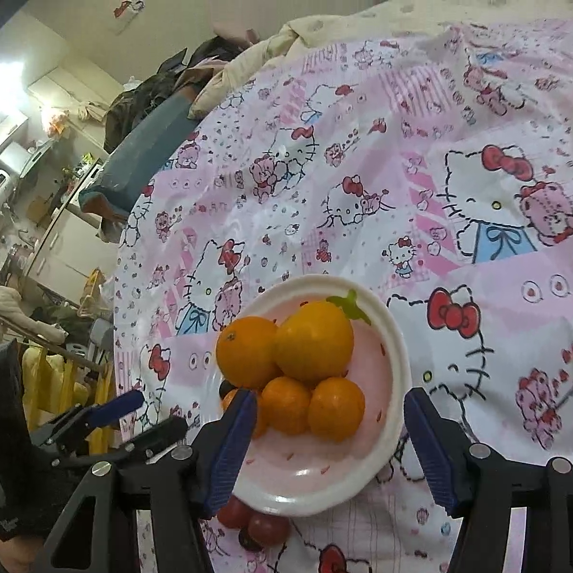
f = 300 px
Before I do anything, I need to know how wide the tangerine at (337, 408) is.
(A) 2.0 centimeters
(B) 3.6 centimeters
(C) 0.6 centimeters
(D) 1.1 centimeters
B
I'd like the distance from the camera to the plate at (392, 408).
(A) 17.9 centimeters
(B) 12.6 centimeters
A
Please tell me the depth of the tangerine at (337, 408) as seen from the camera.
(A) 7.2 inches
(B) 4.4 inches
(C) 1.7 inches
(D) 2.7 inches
A
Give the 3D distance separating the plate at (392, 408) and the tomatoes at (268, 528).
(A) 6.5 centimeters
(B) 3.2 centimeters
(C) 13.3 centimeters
C
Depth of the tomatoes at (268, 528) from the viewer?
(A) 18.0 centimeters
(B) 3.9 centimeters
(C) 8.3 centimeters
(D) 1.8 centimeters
A
